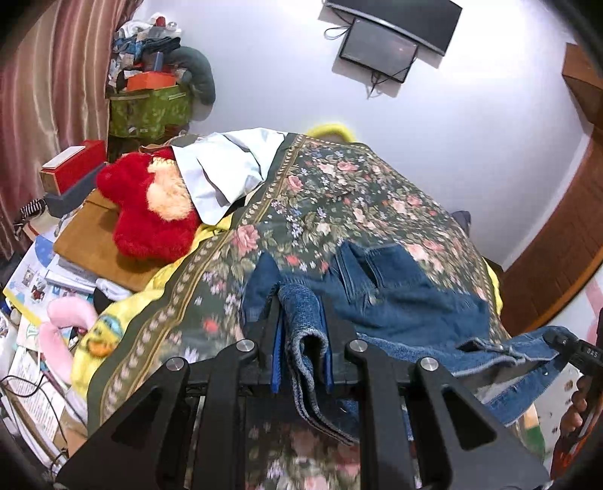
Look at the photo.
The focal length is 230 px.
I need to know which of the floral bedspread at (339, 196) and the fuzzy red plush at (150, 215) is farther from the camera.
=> The floral bedspread.
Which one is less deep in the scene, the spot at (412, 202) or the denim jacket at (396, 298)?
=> The denim jacket at (396, 298).
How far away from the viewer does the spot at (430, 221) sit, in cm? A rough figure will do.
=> 66 cm.
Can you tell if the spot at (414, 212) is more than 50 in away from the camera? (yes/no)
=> No.
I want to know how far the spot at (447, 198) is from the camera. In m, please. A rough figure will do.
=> 1.51 m.
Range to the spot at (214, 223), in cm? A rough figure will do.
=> 44 cm.
